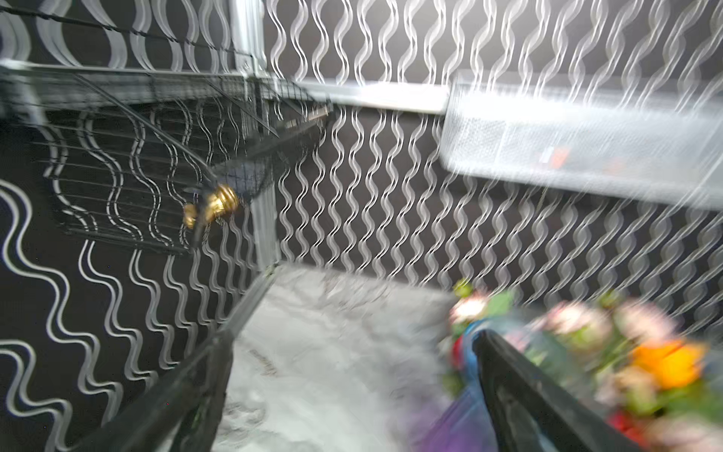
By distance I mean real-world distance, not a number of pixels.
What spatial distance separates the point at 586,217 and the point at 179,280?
765 mm

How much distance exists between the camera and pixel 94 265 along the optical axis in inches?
10.73

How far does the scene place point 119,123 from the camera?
10.91 inches

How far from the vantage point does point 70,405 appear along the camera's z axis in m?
0.269

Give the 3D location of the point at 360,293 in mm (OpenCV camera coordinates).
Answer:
(11, 173, 570)

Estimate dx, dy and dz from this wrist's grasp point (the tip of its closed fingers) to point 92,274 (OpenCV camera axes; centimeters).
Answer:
(-28.3, 1.2, 17.8)

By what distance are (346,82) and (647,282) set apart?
2.454 feet

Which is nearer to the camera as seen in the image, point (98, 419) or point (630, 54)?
point (98, 419)

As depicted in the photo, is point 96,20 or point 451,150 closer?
point 96,20

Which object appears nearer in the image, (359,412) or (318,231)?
(359,412)

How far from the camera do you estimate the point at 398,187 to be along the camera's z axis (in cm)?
56.3

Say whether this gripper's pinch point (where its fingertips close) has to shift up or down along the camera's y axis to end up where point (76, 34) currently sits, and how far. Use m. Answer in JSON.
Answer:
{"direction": "up", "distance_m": 0.203}

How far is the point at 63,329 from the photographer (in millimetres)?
253

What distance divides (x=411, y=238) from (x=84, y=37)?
0.573 m

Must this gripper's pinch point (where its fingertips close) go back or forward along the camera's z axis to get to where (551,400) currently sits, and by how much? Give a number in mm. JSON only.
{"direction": "back", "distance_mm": 33}

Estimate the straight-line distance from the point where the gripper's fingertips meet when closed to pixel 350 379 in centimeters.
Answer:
37.2

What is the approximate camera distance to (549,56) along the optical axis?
429mm

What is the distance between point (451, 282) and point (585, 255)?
0.922 ft

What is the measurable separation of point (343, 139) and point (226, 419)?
0.479m

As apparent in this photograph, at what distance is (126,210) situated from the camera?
0.298 metres

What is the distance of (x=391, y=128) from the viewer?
0.518 m

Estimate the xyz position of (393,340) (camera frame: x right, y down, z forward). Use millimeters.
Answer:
(71, 225, 474)

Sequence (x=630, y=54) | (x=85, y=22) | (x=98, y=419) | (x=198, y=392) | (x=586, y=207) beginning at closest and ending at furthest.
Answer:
1. (x=198, y=392)
2. (x=85, y=22)
3. (x=98, y=419)
4. (x=630, y=54)
5. (x=586, y=207)

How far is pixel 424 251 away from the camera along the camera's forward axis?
60.8 cm

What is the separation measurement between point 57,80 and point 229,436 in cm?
40.4

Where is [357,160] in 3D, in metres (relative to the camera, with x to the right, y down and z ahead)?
(0.004, -0.105, 0.554)

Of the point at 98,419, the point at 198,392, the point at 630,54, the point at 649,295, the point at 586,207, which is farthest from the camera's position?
the point at 649,295
